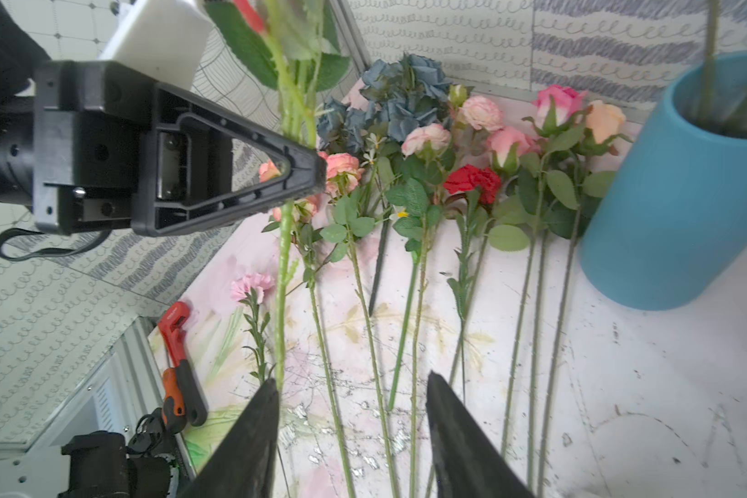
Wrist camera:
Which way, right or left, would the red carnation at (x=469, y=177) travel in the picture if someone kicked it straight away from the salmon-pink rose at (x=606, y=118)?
left

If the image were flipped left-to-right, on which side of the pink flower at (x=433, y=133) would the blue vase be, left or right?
left

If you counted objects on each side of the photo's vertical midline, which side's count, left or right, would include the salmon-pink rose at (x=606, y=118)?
right

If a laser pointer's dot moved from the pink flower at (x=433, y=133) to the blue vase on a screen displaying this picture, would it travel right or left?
right

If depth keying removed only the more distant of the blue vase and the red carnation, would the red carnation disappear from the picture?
yes

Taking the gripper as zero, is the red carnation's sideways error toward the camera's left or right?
right

